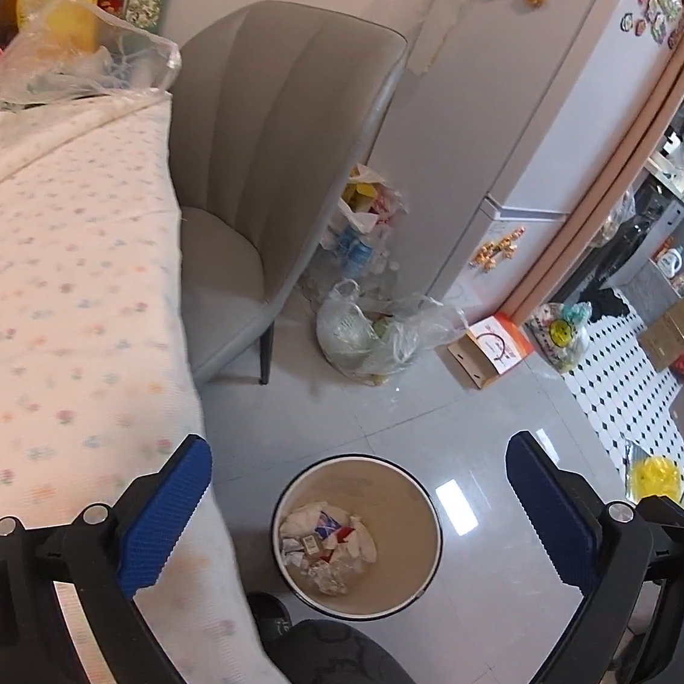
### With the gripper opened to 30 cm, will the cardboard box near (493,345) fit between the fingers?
Yes

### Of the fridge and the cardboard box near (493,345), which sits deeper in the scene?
The cardboard box

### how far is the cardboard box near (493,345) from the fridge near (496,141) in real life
70 cm

